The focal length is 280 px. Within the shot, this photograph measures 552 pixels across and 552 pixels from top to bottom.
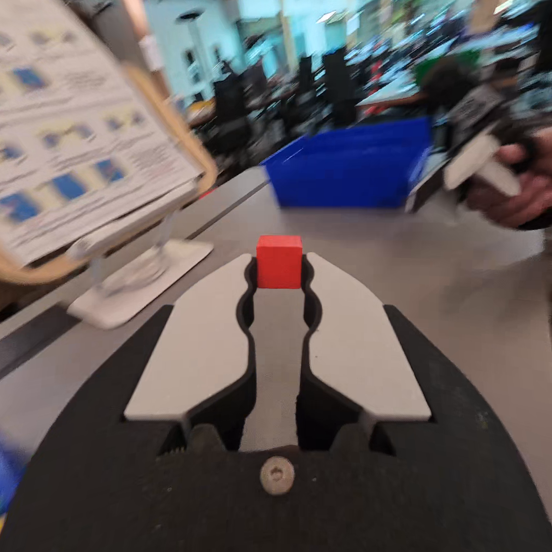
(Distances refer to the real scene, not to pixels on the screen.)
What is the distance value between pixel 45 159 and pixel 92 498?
43.9 cm

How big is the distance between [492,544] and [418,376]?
0.033 meters

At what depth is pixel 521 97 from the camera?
132.08 inches

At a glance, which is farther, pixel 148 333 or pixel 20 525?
pixel 148 333

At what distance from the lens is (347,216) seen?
532 mm

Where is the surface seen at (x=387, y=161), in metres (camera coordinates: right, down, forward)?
(0.180, -0.184, 0.455)

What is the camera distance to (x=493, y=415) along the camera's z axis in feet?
0.200

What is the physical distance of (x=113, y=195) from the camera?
1.293 feet

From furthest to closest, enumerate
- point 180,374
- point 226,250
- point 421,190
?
point 226,250 > point 421,190 > point 180,374

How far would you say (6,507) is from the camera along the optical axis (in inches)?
5.72

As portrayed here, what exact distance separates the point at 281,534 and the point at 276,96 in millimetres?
4225

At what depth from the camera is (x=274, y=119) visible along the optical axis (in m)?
4.160

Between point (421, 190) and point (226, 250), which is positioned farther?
point (226, 250)

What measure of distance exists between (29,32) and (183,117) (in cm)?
258.6

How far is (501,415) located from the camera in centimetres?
21.2

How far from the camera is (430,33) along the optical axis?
150.90 inches

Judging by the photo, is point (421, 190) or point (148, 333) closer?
point (148, 333)

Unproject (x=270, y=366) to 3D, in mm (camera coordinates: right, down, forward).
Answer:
(-6, 96, 301)

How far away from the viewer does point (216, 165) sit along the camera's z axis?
399.4 centimetres

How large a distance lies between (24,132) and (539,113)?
424.7 centimetres

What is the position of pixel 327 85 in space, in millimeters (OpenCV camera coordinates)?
(385, -1427, 2136)

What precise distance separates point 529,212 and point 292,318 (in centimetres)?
27.1

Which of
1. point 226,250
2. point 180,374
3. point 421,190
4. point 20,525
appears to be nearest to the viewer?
point 20,525
